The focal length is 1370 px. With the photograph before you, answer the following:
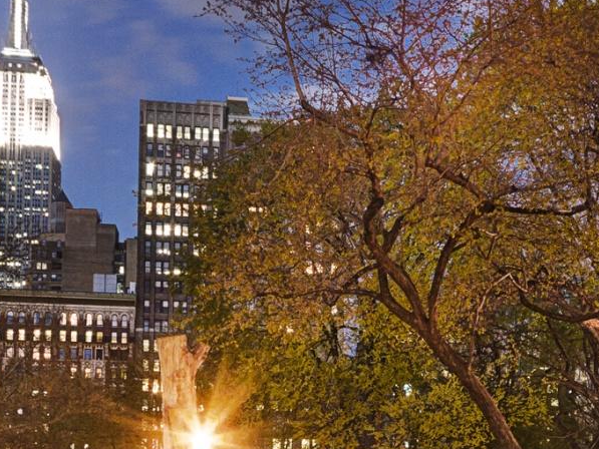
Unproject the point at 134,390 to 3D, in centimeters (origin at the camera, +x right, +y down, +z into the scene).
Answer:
(-652, 668, 5553)

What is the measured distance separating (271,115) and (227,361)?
920 inches

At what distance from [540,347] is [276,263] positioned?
23.5 meters

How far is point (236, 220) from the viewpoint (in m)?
40.0

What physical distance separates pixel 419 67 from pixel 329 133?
1.47 metres

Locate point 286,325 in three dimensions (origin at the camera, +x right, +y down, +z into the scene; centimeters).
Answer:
(-16, 144, 1949)

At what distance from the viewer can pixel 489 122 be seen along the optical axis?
60.9 ft

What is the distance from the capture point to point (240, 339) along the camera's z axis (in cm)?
3757

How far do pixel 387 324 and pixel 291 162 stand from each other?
1054 centimetres

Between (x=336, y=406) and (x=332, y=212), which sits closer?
(x=332, y=212)

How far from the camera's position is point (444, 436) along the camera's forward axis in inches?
1352

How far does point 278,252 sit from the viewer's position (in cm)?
1886

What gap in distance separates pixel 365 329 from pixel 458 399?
4.61 m

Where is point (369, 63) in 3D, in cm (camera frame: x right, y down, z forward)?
(92, -205, 1756)

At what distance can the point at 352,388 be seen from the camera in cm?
3670

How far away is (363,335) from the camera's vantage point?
32421 mm

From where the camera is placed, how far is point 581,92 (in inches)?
648

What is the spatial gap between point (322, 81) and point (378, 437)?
20210 mm

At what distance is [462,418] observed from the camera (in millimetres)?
33948

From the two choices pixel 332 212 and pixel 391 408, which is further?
pixel 391 408
